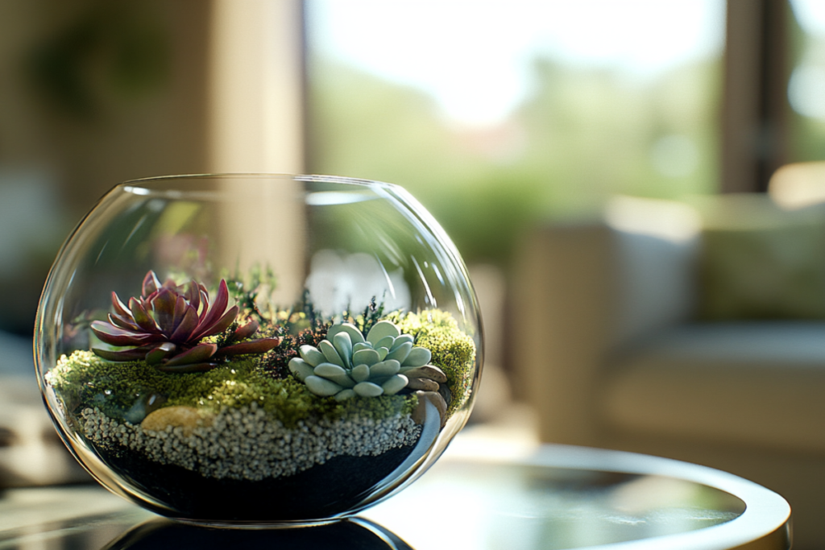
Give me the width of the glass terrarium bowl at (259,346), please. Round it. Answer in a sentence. The real-world width of the glass terrarium bowl at (259,346) is close to 25 centimeters.
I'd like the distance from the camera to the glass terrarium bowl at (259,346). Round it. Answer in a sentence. From where the picture was taken, the glass terrarium bowl at (259,346) is about 63 centimeters away.
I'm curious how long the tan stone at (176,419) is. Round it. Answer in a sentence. The longest side of the tan stone at (176,419) is approximately 4 centimeters.
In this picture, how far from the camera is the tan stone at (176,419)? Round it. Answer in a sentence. The camera is separated from the tan stone at (176,419) by 62 centimeters.
